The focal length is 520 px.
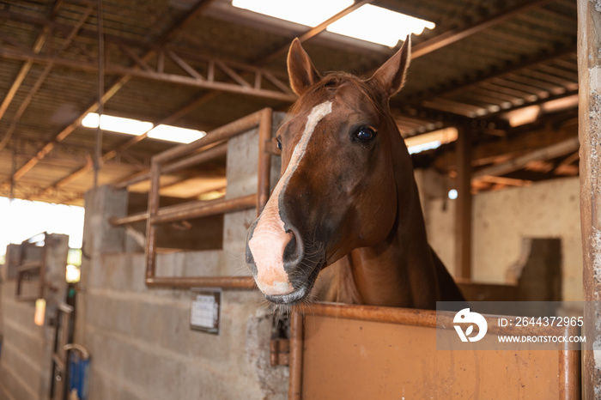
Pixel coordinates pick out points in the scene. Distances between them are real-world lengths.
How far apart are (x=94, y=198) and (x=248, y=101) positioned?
5262 millimetres

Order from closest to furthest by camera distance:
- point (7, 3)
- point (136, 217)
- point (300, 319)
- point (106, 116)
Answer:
point (300, 319)
point (136, 217)
point (7, 3)
point (106, 116)

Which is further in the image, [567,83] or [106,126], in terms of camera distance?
[106,126]

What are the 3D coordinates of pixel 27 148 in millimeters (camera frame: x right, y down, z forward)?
(-7388, -1385, 14156)

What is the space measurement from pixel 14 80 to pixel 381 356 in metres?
9.13

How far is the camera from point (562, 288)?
830 cm

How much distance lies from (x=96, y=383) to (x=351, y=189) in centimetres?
341

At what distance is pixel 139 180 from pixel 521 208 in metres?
7.69

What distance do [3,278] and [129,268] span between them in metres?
6.13

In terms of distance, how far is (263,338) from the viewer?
2.17 m

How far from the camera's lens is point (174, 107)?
997 centimetres

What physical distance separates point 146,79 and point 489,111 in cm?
583

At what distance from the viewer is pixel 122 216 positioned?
14.4 ft

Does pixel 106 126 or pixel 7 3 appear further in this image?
pixel 106 126

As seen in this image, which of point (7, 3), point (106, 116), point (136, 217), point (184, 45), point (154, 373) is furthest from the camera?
point (106, 116)

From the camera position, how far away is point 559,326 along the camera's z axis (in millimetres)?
1162

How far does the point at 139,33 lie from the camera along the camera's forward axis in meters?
6.92

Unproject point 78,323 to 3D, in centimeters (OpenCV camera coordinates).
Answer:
(-199, 111, 469)

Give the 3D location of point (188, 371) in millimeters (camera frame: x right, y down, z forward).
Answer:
(-584, 893, 2725)

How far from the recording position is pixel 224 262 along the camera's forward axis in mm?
2496

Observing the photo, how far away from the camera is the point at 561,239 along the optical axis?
27.7 feet

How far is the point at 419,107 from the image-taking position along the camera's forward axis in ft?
29.4

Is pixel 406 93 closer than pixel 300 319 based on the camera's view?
No
